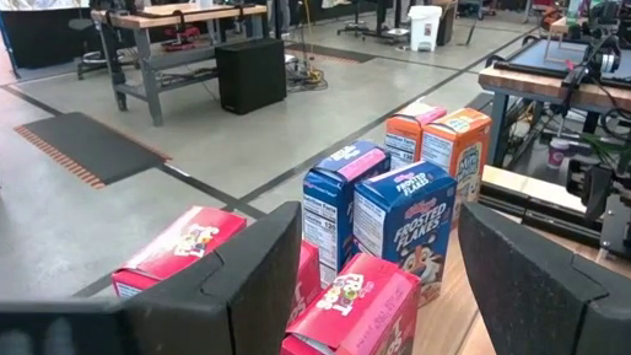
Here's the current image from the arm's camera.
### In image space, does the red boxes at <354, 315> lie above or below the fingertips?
below

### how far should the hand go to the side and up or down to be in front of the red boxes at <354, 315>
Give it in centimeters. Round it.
1 cm left / 8 cm down

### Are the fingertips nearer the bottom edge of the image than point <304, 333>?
no

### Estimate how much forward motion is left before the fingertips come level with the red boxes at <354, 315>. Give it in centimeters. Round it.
~5 cm

